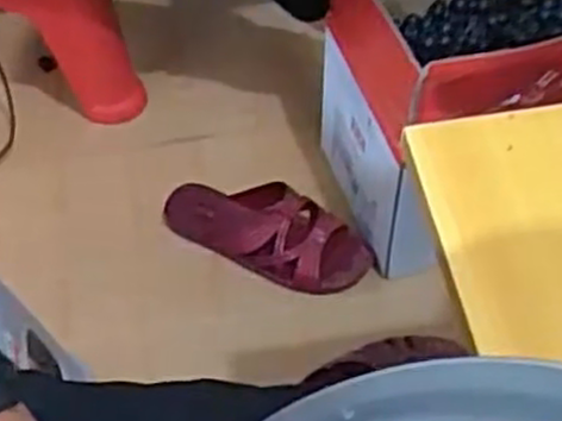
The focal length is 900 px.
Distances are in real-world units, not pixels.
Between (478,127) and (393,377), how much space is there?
0.640 ft

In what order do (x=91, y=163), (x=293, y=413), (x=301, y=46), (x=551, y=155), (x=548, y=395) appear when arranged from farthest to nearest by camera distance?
(x=301, y=46) > (x=91, y=163) > (x=551, y=155) > (x=293, y=413) > (x=548, y=395)

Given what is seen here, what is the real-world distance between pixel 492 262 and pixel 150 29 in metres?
0.935

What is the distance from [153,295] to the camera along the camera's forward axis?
0.947 m

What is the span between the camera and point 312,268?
3.121 feet

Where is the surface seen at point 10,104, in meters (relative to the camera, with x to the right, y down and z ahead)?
(-0.339, -0.134, 1.105)

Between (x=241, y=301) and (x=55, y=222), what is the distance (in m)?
0.233

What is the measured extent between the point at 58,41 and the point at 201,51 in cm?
29.3

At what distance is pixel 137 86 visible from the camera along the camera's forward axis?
1084 mm

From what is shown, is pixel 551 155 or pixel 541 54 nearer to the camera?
pixel 551 155

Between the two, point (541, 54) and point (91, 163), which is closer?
point (541, 54)

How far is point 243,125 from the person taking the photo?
1.139m

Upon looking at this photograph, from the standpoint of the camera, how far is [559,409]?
0.820 feet

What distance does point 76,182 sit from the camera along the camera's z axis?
3.454 feet

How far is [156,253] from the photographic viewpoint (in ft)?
3.225

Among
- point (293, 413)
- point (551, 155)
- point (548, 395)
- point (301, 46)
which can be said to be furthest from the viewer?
point (301, 46)

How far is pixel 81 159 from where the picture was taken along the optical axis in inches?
42.49

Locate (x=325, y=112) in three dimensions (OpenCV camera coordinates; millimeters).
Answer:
(50, -110, 1007)

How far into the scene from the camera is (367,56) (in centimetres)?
84.0

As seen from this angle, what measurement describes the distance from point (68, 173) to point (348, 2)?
0.420 metres

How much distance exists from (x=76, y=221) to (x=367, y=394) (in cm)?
76.1

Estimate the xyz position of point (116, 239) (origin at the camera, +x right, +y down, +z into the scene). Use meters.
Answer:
(-0.183, 0.032, 0.988)

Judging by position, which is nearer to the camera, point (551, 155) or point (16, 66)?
point (551, 155)
